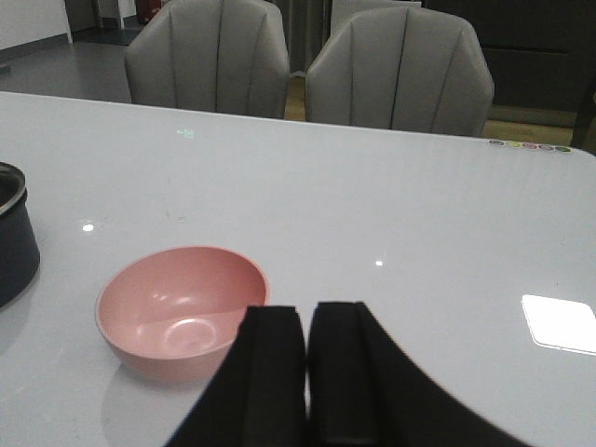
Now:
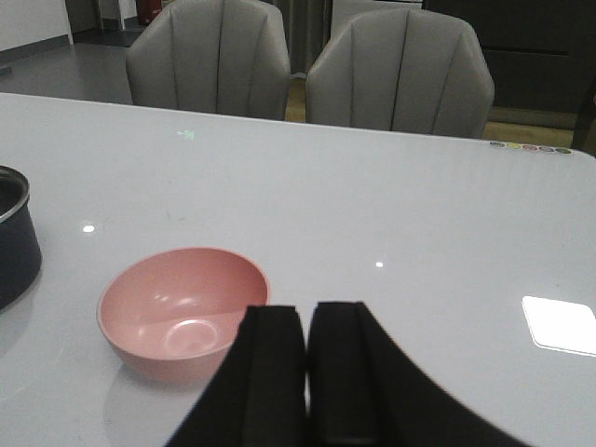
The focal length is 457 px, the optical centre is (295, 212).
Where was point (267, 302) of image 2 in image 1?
[266, 301]
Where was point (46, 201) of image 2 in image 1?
[44, 200]
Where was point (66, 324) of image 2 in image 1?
[64, 323]
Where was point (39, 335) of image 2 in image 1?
[37, 335]
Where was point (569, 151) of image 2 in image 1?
[568, 149]
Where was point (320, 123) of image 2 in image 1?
[320, 122]
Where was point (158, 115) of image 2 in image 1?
[157, 113]
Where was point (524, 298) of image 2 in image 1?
[524, 297]
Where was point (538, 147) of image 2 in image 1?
[538, 145]
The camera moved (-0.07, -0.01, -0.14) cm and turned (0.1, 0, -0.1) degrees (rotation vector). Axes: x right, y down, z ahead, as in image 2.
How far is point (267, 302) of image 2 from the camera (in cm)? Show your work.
Match in image 1: (266, 301)
Lens distortion: small
Without the rotation = (266, 301) rotated by (-0.1, 0, 0.1) degrees = (266, 302)
Disparity in x = 266 - 267 = -1 px, too small to triangulate
Depth: about 37.1 cm
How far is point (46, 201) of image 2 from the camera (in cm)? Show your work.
Match in image 1: (44, 200)
Lens distortion: small
Without the rotation = (44, 200) rotated by (-0.1, 0, 0.1) degrees = (44, 200)
Disparity in x = 44 - 46 = -2 px, too small to triangulate
Depth: about 60.8 cm
